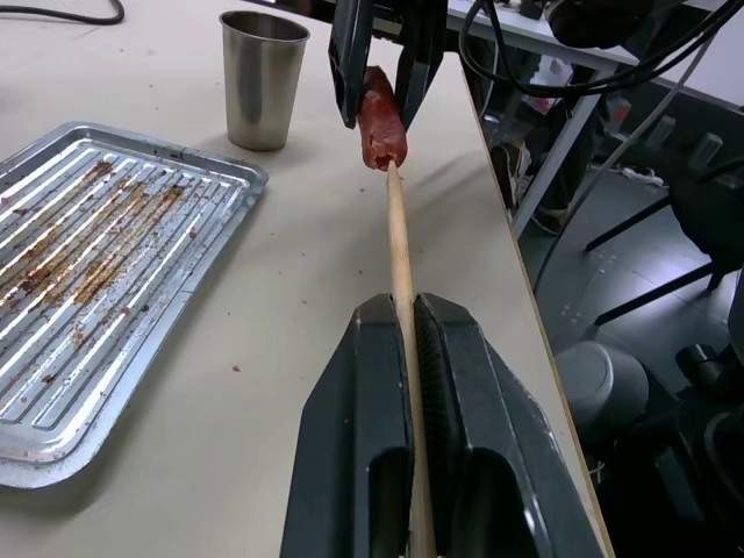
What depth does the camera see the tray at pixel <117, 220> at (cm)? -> About 25.6 cm
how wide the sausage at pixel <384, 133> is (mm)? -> About 16 mm
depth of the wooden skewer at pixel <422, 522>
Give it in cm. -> About 6.7 cm
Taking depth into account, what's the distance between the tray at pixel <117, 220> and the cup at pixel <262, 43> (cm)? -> About 14.6 cm
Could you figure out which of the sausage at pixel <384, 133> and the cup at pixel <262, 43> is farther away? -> The cup
